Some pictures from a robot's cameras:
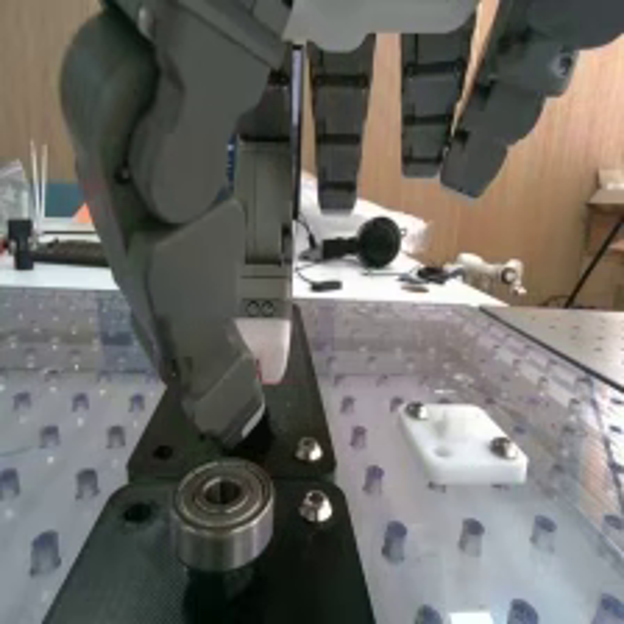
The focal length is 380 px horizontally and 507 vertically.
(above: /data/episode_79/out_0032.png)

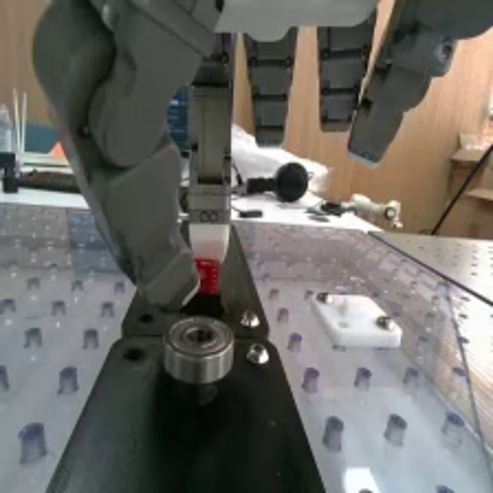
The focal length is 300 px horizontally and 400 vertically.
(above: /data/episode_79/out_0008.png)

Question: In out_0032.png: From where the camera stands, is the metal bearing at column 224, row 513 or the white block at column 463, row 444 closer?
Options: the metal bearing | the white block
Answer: the metal bearing

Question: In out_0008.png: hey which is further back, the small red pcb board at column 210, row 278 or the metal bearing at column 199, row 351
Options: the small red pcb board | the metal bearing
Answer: the small red pcb board

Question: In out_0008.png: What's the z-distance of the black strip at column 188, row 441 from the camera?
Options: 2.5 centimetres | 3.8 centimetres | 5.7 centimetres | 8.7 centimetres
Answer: 8.7 centimetres

